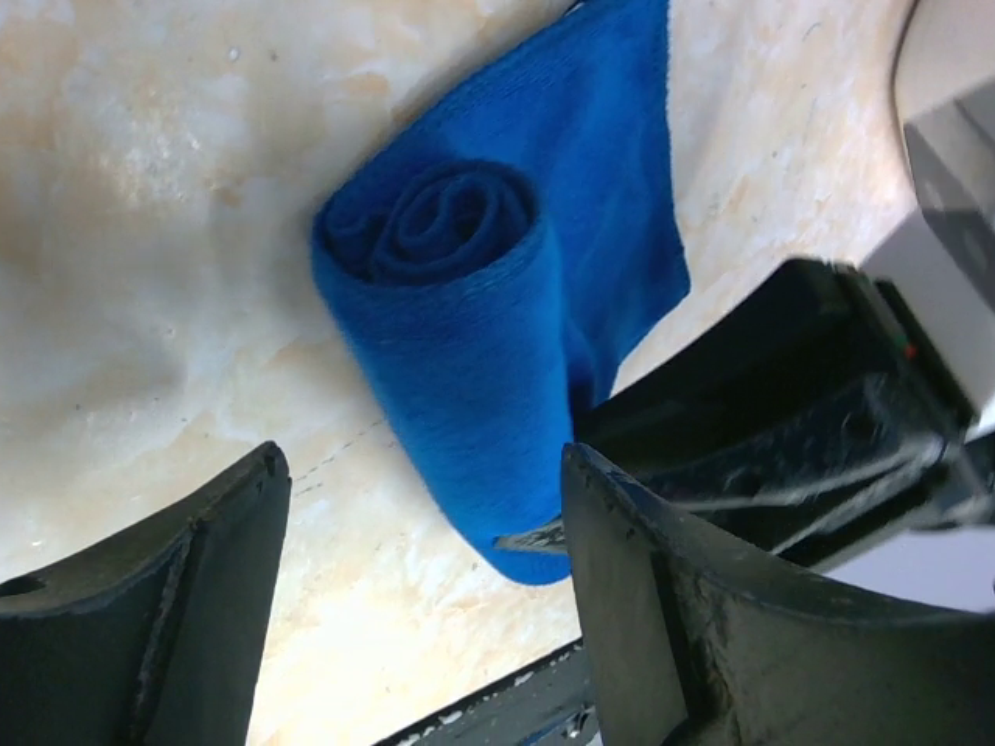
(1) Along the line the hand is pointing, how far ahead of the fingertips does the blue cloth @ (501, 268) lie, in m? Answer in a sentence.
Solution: That'd be 0.032 meters.
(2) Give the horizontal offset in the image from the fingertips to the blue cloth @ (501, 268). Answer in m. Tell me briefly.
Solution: 0.017 meters right, roughly.
